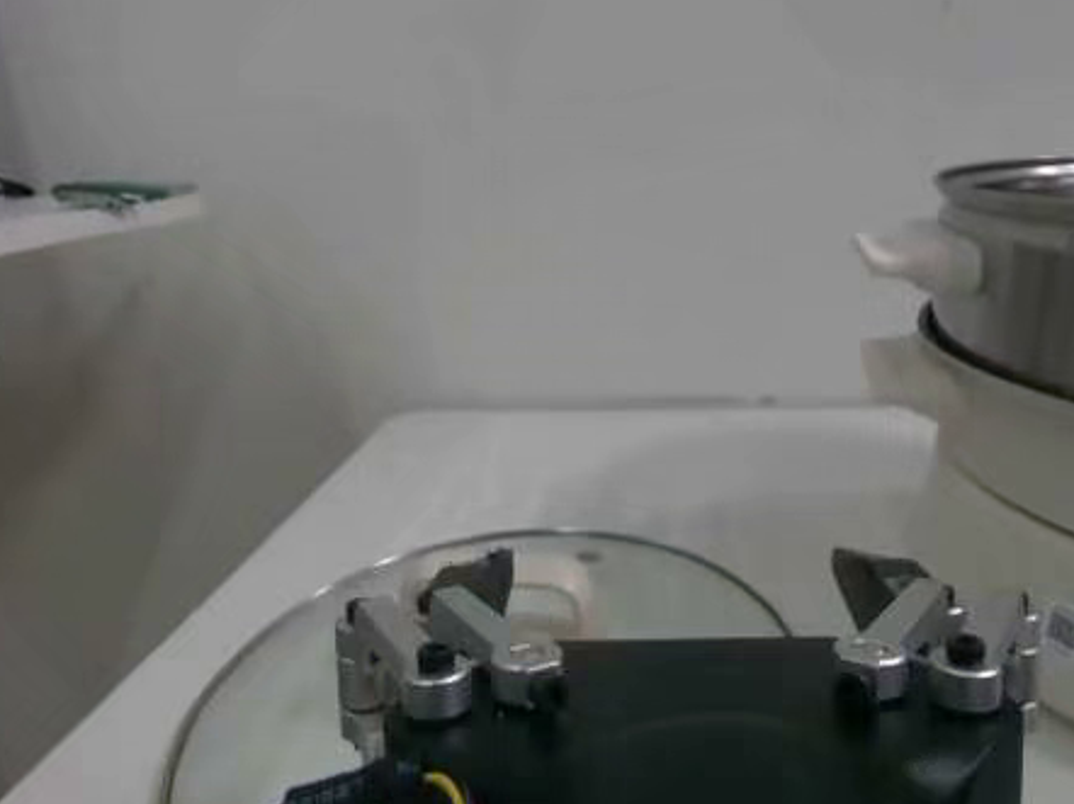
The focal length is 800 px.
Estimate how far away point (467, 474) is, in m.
0.61
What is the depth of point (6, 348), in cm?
76.2
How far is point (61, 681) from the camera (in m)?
0.90
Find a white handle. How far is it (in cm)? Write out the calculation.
Pixel: (926, 256)
Opposite edges: (863, 257), (980, 257)
Size in the image = 980 - 863 = 117 px
True size ~ 4.7 cm
Distance from the camera = focal length * true size / size in the image = 800 * 4.7 / 117 = 32.1 cm
